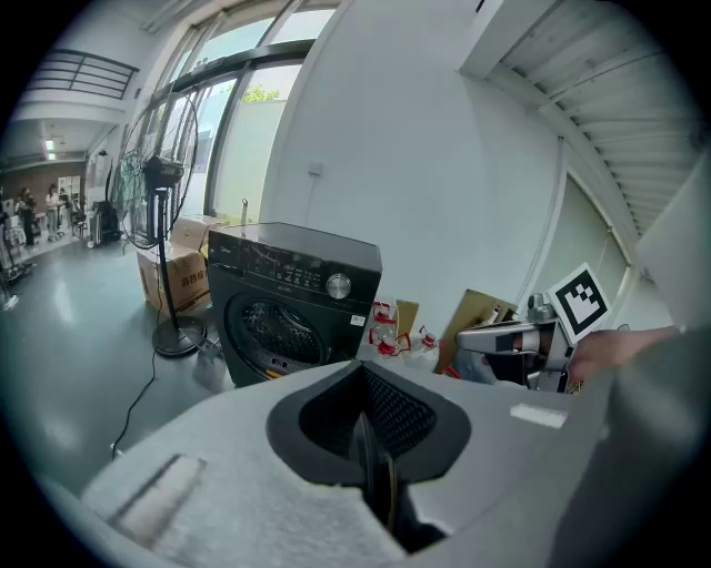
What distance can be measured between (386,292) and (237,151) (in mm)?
1967

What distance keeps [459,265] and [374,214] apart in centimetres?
71.6

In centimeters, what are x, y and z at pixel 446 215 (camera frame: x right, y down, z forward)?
(60.2, -44.3, 102.5)

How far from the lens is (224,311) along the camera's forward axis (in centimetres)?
53.6

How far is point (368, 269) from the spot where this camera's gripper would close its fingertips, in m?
0.333

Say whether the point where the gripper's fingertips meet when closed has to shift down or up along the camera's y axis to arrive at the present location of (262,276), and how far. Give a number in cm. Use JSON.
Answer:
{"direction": "up", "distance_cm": 6.5}

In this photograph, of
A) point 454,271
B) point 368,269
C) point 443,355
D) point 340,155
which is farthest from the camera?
point 443,355

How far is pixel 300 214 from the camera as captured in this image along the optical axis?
43.59 inches

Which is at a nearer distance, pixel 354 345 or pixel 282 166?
pixel 354 345

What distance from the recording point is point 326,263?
0.425 m

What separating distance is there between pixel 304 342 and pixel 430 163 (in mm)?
1280

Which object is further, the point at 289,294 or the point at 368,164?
the point at 368,164

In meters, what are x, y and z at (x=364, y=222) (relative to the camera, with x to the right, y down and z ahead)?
(0.049, -0.391, 1.087)

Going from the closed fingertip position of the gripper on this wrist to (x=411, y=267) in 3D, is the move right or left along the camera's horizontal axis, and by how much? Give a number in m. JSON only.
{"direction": "right", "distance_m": 0.376}

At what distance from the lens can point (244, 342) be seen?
25.09 inches

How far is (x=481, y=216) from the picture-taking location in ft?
3.277

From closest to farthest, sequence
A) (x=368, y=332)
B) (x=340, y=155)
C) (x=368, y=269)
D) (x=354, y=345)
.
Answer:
1. (x=368, y=269)
2. (x=354, y=345)
3. (x=368, y=332)
4. (x=340, y=155)

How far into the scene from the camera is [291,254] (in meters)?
0.422

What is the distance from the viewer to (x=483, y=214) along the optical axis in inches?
39.05

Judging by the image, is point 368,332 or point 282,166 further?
point 282,166

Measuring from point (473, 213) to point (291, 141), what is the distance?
1.381m

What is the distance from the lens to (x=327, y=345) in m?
0.534

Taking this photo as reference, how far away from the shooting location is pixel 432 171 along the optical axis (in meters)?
0.942

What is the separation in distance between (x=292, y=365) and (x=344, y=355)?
0.290 metres

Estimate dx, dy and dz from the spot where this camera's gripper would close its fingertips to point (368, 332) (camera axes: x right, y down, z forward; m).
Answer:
(0.040, 0.179, 0.620)

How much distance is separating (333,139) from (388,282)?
42.40 inches

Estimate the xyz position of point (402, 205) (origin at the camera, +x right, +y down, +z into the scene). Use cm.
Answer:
(29.7, -49.5, 103.2)
